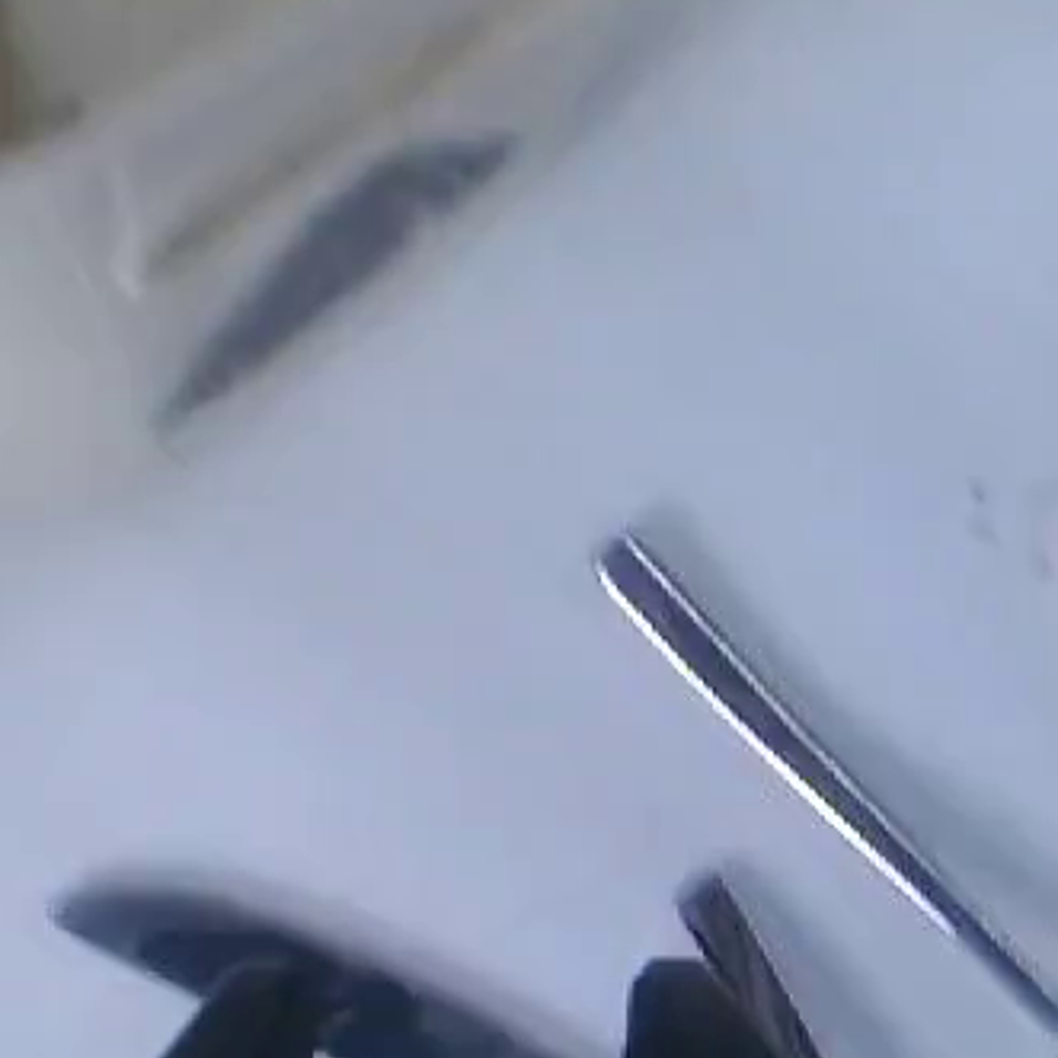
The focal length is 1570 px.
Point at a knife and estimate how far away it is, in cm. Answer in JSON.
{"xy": [423, 1037], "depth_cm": 25.6}
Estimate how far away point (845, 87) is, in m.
0.304
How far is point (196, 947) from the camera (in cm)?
25.6
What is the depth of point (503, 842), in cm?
26.4
